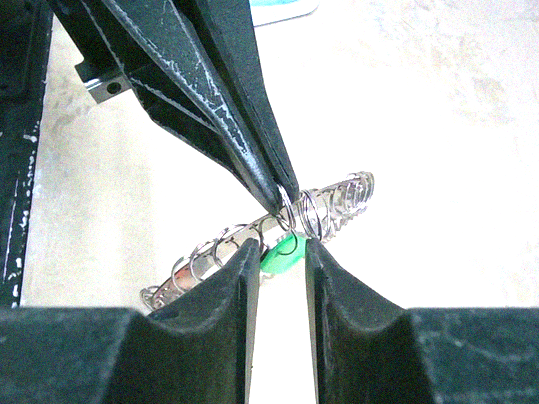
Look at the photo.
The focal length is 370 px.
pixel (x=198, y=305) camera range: 8.0 centimetres
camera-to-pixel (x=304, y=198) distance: 14.5 centimetres
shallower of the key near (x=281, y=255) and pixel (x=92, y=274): the key near (x=281, y=255)
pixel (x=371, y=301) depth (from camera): 8.3 centimetres
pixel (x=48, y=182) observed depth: 30.7 centimetres
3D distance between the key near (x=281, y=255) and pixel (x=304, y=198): 2.8 centimetres
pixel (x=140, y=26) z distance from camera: 10.8 centimetres
